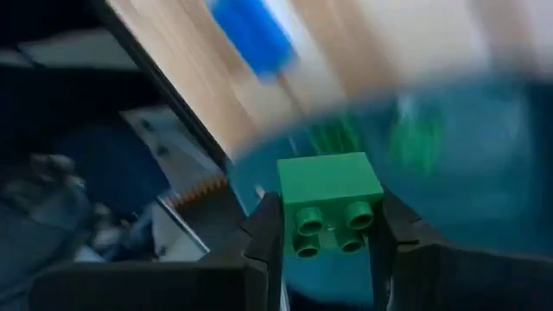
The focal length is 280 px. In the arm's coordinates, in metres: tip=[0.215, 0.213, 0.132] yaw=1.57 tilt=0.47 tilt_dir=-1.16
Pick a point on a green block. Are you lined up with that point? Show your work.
Green block: pixel (329, 206)
Spot straight below the gripper: (307, 205)
Error right in the image ~ 0.012 m
Error up in the image ~ 0.015 m
Image right, in the arm's axes = (cos(yaw), sin(yaw)) = (cos(1.57), sin(1.57)) = (0.001, 1.000)
Image up, in the arm's axes = (-sin(yaw), cos(yaw)) = (-1.000, 0.001)
Move = error right * image right + error up * image up = 0.012 * (0.001, 1.000) + 0.015 * (-1.000, 0.001) = (-0.015, 0.012) m
Target = tip + move = (0.215, 0.213) + (-0.015, 0.012) = (0.200, 0.225) m
Length of the move = sqrt((-0.015)**2 + 0.012**2) = 0.019 m
Lined up (within 0.02 m)? 0.019 < 0.02, so yes
